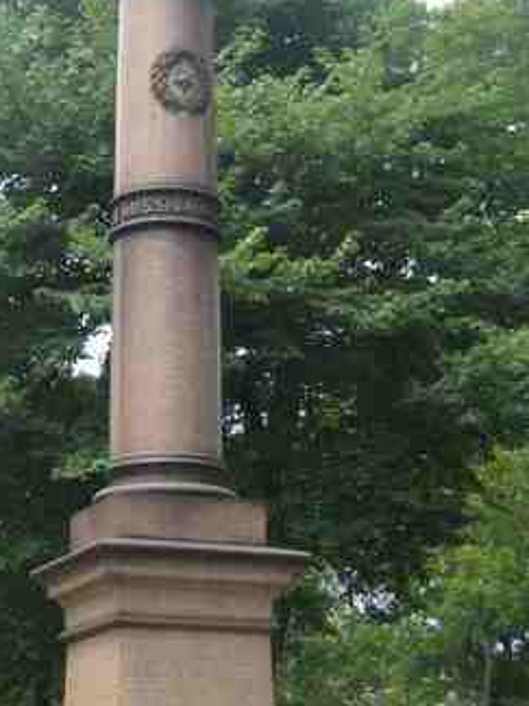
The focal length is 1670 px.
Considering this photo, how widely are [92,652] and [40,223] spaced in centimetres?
909

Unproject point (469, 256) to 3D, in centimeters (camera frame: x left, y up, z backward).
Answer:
(-232, 110, -1917)

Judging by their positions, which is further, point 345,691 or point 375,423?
point 345,691

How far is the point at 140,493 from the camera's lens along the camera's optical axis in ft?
33.3

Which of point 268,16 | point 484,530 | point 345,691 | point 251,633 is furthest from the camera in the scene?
point 345,691

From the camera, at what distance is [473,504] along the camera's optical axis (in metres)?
27.0

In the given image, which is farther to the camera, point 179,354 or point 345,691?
point 345,691

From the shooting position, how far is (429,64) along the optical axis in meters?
21.0

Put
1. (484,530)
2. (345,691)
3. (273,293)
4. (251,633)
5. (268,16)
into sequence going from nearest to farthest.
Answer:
(251,633) → (273,293) → (268,16) → (484,530) → (345,691)

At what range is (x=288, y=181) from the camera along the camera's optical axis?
745 inches

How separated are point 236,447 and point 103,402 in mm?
1729

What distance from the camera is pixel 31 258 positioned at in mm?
19062

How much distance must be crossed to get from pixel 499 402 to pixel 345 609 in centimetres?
1238

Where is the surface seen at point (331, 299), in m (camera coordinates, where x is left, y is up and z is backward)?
(-0.72, 0.57, -18.03)

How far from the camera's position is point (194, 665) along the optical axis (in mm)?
9787

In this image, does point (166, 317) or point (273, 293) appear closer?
point (166, 317)

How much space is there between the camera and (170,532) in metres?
9.99

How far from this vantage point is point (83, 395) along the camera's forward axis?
1935cm

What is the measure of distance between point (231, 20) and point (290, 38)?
106 centimetres

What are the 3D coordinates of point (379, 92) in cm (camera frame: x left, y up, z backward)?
(-129, 292, -1885)

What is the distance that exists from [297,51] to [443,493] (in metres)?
6.17

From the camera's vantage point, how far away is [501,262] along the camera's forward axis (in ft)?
64.2

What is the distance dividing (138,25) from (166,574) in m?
3.85
